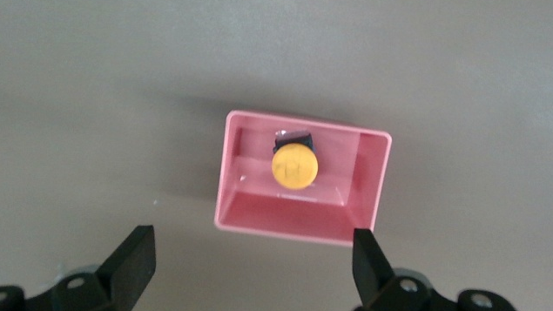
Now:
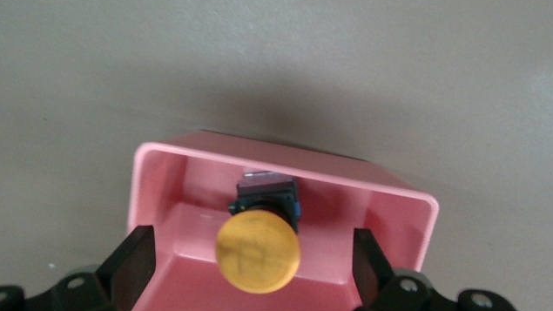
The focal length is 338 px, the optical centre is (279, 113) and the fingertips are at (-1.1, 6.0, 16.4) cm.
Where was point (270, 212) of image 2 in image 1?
[300, 144]
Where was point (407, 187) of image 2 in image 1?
[373, 130]
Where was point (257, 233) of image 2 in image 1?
[294, 154]
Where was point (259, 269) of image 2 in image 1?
[296, 174]
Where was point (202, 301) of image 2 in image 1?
[257, 211]
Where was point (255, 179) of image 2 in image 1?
[287, 135]
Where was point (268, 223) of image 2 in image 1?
[300, 149]
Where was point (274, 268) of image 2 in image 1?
[304, 173]
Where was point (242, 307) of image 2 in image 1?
[279, 215]
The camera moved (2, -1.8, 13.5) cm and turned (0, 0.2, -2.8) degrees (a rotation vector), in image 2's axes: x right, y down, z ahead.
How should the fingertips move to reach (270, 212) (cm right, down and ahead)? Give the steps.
Match in image 1: (300, 144)
Lens distortion: small
Without the rotation = (300, 144) rotated by (0, -0.2, 2.8) degrees = (297, 145)
Parallax in y = 145 - 212 = -67 px
Pixels from centre = 145 - 113 = 32 px
Depth = (focal length * move down - pixels from centre * move ahead) / parallax = (338 * (-1.8) - 32 * 13.5) / (-67) = (-608.4 - 432) / (-67) = -1040.4 / (-67) = 15.5 cm
Right of the camera = (x - centre x) * depth / focal length = (270 - 279) * 15.5 / 338 = -0.4 cm
Down from the camera = (y - centre y) * depth / focal length = (212 - 113) * 15.5 / 338 = 4.5 cm
Offset = (right, down, depth) - fingertips = (-0.4, 4.5, 15.5) - (-1.1, 6.0, 16.4) = (0.7, -1.5, -0.9) cm
Between the fingers? maybe
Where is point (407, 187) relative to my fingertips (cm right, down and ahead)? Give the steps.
Match in image 1: (373, 130)
Lens distortion: small
Without the rotation = (373, 130) rotated by (0, -0.2, 2.8) degrees = (371, 135)
Parallax in y = 135 - 187 = -52 px
Pixels from centre = 135 - 113 = 22 px
Depth = (focal length * move down - pixels from centre * move ahead) / parallax = (338 * (-1.8) - 22 * 13.5) / (-52) = (-608.4 - 297) / (-52) = -905.4 / (-52) = 17.4 cm
Right of the camera = (x - centre x) * depth / focal length = (407 - 279) * 17.4 / 338 = 6.6 cm
Down from the camera = (y - centre y) * depth / focal length = (187 - 113) * 17.4 / 338 = 3.8 cm
Offset = (right, down, depth) - fingertips = (6.6, 3.8, 17.4) - (-1.1, 6.0, 16.4) = (7.7, -2.2, 1.0) cm
Between the fingers? no
